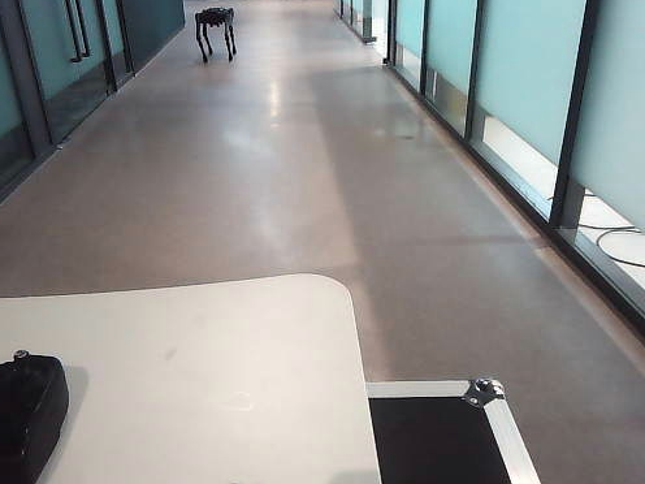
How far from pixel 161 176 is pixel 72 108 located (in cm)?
127.1

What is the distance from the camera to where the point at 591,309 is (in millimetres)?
1820

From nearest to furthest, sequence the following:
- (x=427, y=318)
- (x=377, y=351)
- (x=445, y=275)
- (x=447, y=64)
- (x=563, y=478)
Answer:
(x=563, y=478) < (x=377, y=351) < (x=427, y=318) < (x=445, y=275) < (x=447, y=64)

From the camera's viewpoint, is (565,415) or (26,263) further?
(26,263)

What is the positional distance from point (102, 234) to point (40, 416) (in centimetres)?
211.9

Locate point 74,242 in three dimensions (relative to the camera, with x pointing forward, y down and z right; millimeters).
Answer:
(2301, 3, -976)

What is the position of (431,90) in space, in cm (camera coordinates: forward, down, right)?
(406.3, -101.7, 72.8)

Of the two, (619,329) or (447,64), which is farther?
(447,64)

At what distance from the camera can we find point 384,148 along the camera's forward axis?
10.867 feet

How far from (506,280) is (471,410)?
1356 millimetres

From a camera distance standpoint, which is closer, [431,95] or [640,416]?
[640,416]

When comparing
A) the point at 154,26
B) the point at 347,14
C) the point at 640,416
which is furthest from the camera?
the point at 347,14

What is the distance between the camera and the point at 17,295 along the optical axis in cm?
193.7

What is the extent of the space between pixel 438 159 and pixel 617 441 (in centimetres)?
200.2

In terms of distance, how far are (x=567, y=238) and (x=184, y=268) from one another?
4.477 ft

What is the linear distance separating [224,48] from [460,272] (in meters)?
4.778

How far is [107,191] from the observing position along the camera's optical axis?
2800mm

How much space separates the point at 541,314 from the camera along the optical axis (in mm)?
1801

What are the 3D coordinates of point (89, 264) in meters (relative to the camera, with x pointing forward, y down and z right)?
(2.136, 0.083, -0.855)

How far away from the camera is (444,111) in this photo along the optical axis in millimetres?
3747

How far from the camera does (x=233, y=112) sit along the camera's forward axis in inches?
161.01

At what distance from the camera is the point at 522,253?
215.9 centimetres

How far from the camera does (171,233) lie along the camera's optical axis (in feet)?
7.742
